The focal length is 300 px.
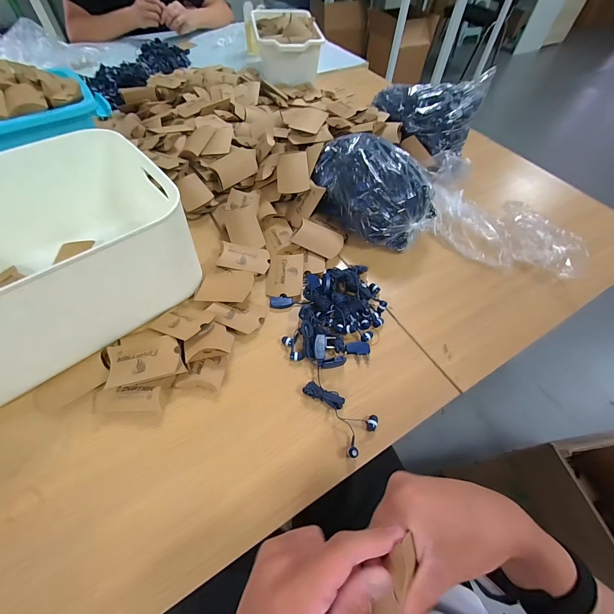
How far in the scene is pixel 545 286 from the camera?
53.3cm

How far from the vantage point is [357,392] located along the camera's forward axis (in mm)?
399

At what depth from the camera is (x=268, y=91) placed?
2.819ft

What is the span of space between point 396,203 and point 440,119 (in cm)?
31.5

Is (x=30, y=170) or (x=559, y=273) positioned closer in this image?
(x=30, y=170)

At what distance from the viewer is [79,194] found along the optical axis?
512 mm

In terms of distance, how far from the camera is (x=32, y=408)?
36.9 cm

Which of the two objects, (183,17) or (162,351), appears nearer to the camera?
(162,351)

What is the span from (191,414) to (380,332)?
28.3cm

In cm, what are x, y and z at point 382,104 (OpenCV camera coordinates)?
(17.3, -46.5, 69.1)

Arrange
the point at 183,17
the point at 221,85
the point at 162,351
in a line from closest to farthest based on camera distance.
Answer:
the point at 162,351, the point at 221,85, the point at 183,17

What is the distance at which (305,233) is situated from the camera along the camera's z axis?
530 mm

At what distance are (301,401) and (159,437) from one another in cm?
17.7

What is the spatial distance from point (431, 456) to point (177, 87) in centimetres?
148.3

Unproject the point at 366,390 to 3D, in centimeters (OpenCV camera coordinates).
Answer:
(8.0, 11.1, 40.2)

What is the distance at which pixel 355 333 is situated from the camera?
450mm

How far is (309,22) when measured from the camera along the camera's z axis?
0.940 meters

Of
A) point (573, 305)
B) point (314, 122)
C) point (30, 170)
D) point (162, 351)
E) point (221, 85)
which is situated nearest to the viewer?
point (162, 351)

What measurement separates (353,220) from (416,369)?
0.271 m

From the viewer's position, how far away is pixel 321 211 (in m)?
0.565

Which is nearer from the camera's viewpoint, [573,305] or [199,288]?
[199,288]

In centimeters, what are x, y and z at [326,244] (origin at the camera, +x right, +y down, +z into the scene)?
(3.3, -11.0, 52.6)

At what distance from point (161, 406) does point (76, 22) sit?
1.690 metres
